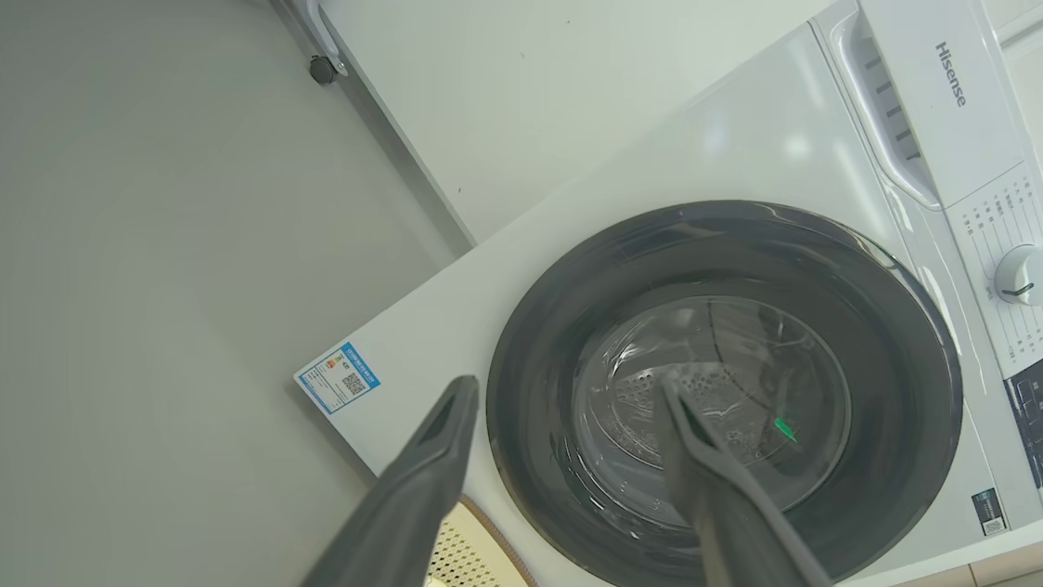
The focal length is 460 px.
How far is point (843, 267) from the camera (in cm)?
40.9
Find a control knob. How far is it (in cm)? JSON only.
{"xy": [1027, 275], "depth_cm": 38.4}
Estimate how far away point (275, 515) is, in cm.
54.3
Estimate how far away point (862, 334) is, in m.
0.42
